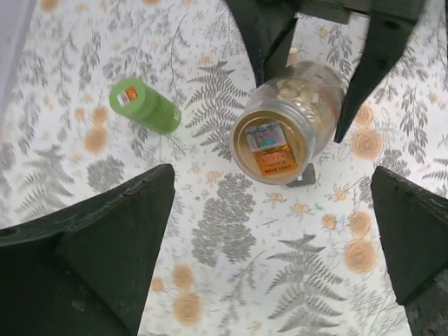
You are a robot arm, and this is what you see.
distance from fingertips to the green bottle at (133, 99): 321 mm
remaining end effector advance to the pill bottle at (286, 125): 18 mm
the pill bottle at (286, 125) left-right offset relative to the gripper: right by 7 mm
